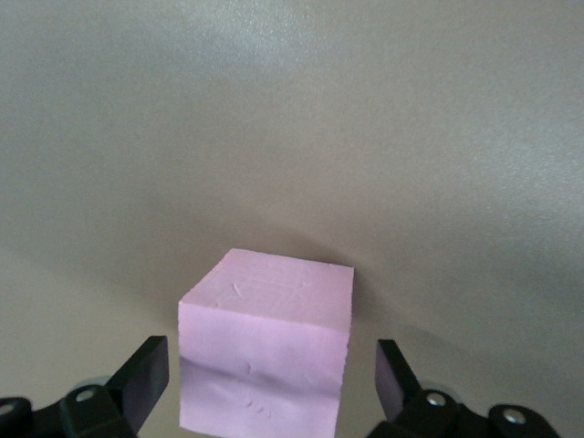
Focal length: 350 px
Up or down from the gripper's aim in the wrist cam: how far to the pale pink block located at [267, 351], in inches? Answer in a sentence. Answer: The end-effector-frame vertical offset from the gripper line to the pale pink block located at [267, 351] comes out to 0.8 inches up.
